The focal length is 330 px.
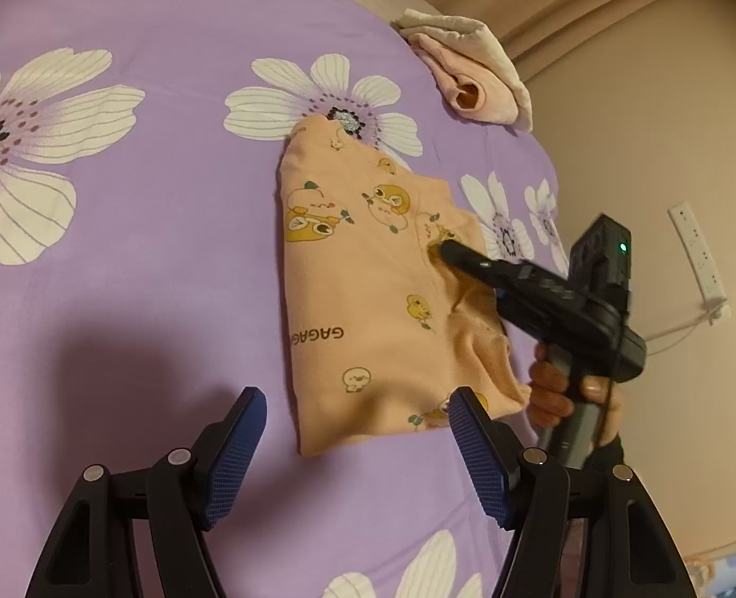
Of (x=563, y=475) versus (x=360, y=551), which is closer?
(x=563, y=475)

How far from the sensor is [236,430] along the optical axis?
0.281 ft

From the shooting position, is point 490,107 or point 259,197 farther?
point 490,107

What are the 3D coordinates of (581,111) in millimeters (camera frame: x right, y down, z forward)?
(895, -792, 974)

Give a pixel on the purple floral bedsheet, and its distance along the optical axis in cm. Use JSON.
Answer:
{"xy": [126, 273], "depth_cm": 12.7}

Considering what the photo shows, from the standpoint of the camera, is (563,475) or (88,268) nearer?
(563,475)

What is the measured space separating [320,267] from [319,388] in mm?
65

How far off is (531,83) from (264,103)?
1.522 m

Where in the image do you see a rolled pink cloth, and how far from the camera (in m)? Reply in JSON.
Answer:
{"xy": [468, 82], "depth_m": 0.401}

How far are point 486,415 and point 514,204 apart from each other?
0.559 meters

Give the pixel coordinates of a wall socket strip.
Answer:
(698,256)

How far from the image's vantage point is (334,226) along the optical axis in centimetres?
19.4

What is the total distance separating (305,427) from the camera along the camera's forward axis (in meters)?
0.149

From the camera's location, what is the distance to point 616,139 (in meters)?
0.869

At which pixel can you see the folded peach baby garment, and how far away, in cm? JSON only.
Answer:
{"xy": [363, 289], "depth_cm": 18.3}

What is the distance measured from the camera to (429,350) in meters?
0.194

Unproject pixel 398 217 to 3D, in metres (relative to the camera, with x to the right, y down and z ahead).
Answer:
(0.023, -0.063, 0.243)

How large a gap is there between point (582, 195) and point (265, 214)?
1.242 metres

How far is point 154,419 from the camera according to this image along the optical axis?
113 mm

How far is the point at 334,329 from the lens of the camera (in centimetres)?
16.4

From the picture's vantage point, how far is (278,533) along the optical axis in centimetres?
12.2
